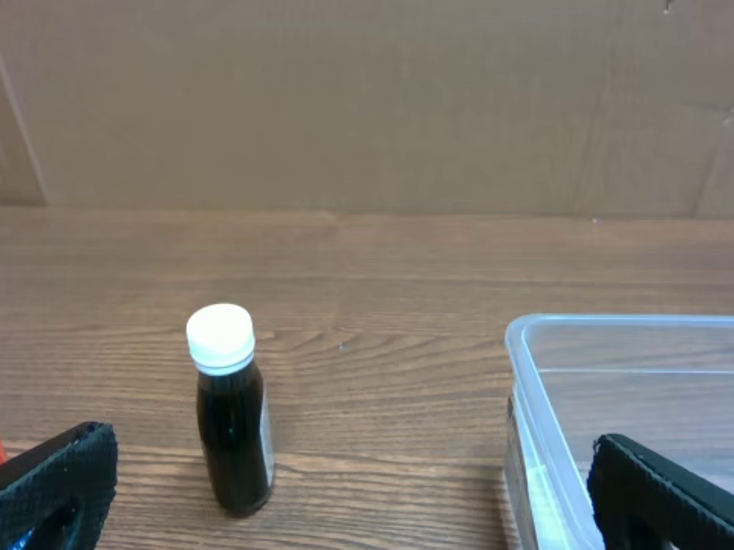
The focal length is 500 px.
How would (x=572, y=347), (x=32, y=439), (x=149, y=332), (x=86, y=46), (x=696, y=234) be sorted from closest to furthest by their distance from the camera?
(x=572, y=347) < (x=32, y=439) < (x=149, y=332) < (x=86, y=46) < (x=696, y=234)

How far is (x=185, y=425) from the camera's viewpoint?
314 mm

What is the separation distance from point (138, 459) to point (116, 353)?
11.3 centimetres

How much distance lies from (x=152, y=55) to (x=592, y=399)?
53.1cm

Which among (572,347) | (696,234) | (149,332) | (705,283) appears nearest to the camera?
(572,347)

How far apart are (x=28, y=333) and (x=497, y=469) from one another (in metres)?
0.374

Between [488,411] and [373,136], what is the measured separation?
1.148 ft

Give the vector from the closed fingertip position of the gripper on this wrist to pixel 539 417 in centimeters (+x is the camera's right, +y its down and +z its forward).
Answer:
(7.2, 2.3, 10.3)

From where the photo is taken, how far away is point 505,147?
570 mm

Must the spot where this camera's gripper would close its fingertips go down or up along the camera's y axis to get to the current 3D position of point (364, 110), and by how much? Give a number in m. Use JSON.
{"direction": "up", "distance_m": 0.217}

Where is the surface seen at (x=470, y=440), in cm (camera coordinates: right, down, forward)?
(6.4, 10.3, 30.9)

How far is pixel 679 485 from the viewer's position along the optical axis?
0.241ft

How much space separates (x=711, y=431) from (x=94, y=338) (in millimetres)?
435

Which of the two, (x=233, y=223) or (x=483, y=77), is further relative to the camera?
(x=233, y=223)

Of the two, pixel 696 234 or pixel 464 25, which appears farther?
pixel 696 234

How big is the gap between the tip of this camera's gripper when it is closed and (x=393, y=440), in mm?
224

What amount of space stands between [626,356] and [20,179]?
26.81 inches

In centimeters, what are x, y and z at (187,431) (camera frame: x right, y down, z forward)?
(-11.4, 9.9, 31.0)

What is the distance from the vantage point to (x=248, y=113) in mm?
555

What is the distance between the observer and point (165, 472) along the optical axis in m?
0.283

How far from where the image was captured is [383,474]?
28.6 centimetres

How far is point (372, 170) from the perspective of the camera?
586mm

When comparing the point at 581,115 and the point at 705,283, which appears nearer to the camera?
the point at 705,283

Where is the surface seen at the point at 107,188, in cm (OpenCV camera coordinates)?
(-32.2, -10.7, 60.5)

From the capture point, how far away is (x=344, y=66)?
0.529 metres

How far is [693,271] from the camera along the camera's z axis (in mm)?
498

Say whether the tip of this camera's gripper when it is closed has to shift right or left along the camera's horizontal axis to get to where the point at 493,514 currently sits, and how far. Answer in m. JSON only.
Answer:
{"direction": "right", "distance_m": 0.071}
